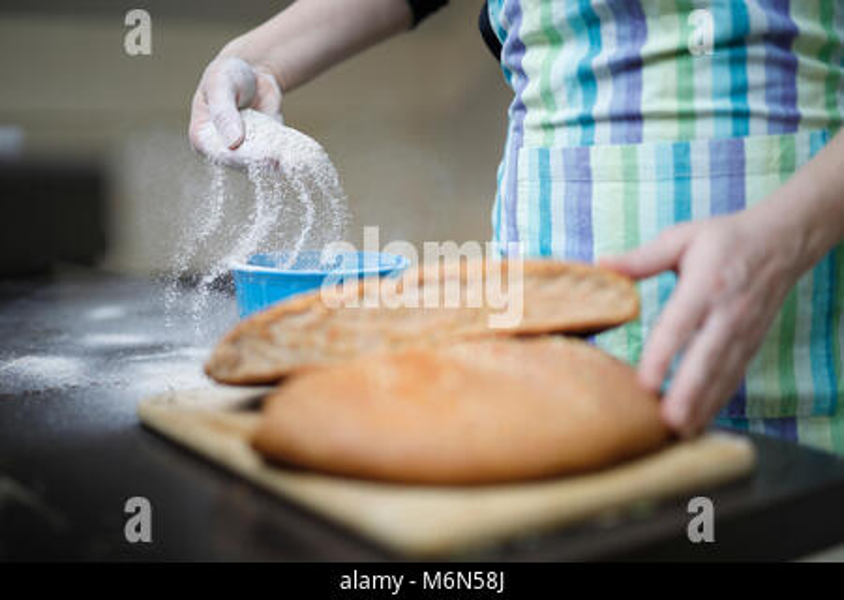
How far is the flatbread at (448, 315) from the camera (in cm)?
68.9
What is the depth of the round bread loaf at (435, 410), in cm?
54.7
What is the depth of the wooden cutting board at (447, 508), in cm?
50.9
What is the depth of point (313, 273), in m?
1.04
